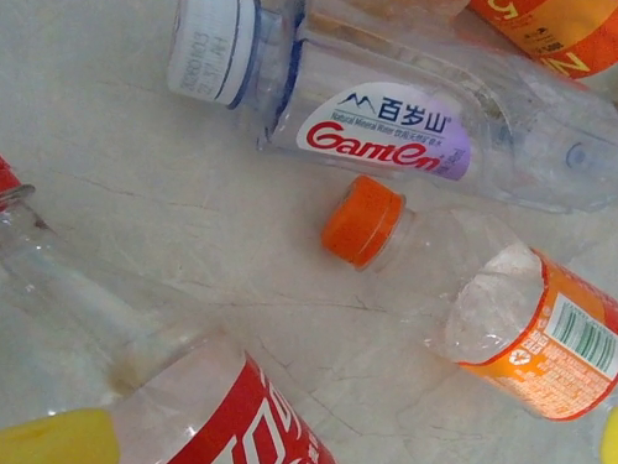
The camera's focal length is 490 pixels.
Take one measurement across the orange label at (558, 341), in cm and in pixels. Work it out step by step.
Actual size: about 4.9 cm
Edge pixels: (520, 400), (594, 288)
Size in the image = sqrt((594 - 520)^2 + (400 - 288)^2) = 134 px
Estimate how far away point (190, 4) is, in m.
0.12
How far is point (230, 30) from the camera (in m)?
0.13
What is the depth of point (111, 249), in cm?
15.1
